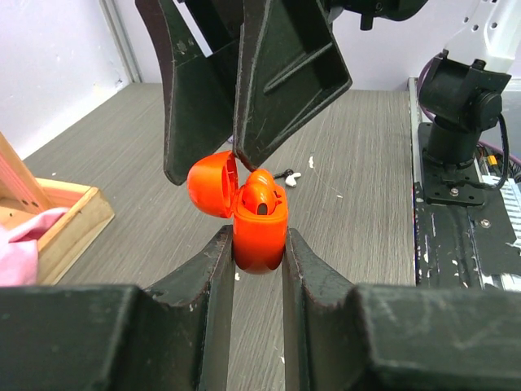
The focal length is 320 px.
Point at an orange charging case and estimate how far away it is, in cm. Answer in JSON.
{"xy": [259, 234], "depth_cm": 11.2}
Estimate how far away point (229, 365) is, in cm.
29.3
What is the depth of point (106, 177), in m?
0.542
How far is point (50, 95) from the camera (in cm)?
67.9
